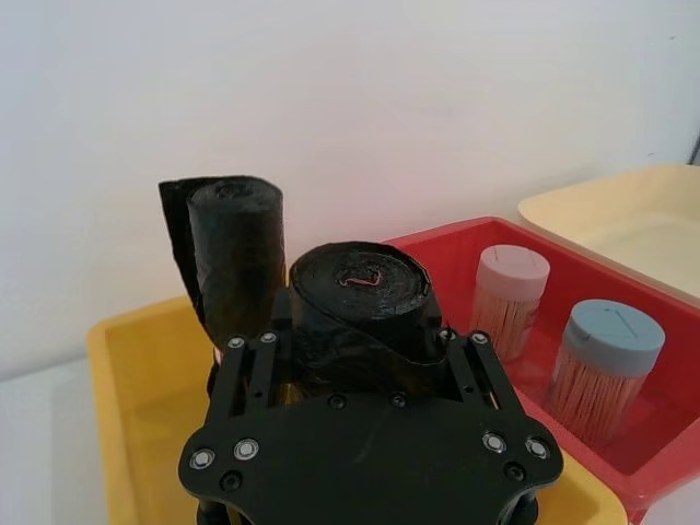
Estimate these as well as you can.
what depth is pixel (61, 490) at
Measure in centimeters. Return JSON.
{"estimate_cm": 27.1}

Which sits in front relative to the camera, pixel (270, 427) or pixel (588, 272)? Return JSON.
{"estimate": "pixel (270, 427)"}

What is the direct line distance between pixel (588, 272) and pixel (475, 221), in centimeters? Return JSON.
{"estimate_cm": 12.0}

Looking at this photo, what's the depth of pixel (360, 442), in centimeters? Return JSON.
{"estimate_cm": 12.0}

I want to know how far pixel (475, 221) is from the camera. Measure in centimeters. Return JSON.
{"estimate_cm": 45.5}

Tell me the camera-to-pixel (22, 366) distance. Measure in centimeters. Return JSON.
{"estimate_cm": 35.7}

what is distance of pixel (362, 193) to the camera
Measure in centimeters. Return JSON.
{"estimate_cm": 44.7}

